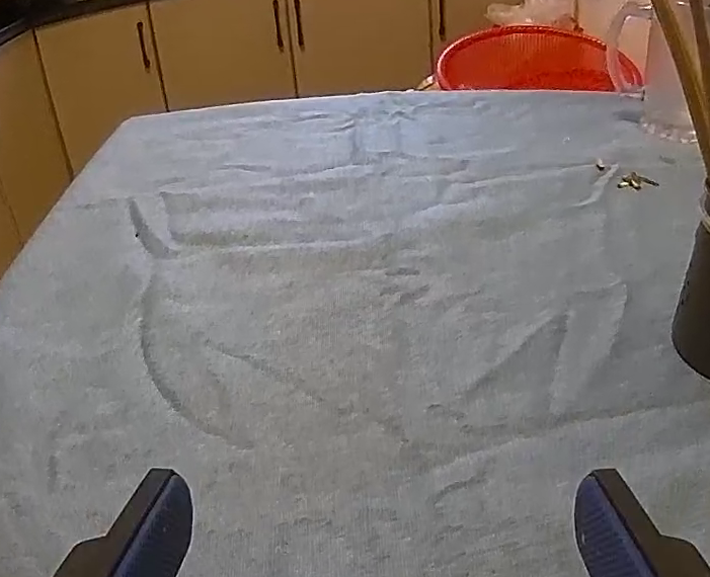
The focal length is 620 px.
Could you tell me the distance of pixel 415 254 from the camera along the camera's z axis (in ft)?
1.399

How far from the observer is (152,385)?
0.340 metres

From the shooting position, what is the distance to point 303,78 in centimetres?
161.2

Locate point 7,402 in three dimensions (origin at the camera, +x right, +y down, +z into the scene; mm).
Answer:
(-211, 67, 331)

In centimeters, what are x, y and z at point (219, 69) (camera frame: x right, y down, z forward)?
(-37.0, -59.4, 158.9)

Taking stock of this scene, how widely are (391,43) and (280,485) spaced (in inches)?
58.34

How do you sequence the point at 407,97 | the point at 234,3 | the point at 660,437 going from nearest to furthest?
the point at 660,437 < the point at 407,97 < the point at 234,3

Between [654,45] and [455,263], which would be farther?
[654,45]

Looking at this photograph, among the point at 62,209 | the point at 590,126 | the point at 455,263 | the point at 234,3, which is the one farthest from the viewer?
the point at 234,3

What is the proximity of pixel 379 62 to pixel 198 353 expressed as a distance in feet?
4.574

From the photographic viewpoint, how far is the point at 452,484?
0.273 metres

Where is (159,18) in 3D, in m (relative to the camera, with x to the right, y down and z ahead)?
(-0.525, -0.721, 1.494)

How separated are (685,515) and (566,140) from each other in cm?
42.1

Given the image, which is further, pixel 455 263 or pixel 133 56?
pixel 133 56

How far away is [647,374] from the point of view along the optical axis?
31.9 centimetres

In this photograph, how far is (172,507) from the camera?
0.106 metres

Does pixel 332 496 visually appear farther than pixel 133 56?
No

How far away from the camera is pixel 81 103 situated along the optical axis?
5.324ft

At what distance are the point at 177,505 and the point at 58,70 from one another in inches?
70.34

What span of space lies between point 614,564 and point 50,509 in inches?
10.70

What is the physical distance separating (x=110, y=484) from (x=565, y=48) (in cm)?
105.4

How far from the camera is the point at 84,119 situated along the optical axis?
1651 millimetres

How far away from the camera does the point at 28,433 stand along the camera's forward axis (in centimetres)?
31.1
